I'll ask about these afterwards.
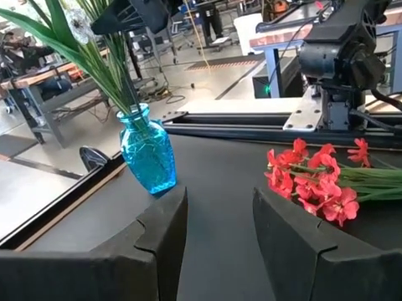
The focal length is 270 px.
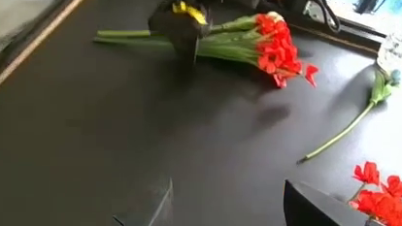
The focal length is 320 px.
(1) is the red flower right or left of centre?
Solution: right
